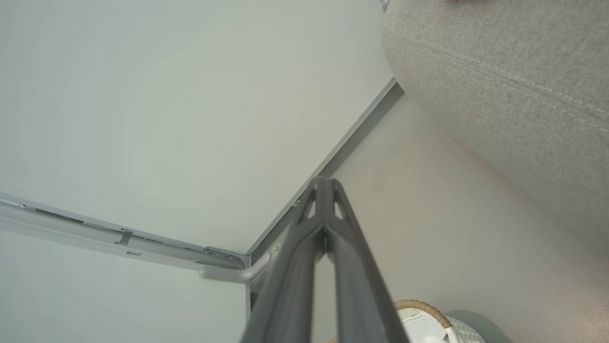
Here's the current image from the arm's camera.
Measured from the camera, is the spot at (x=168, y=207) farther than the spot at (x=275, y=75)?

yes

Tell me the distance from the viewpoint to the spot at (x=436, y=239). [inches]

20.9 inches

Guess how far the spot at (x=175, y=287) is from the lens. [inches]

32.0 inches

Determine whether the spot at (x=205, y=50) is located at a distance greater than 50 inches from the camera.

no

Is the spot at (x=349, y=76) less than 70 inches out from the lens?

yes

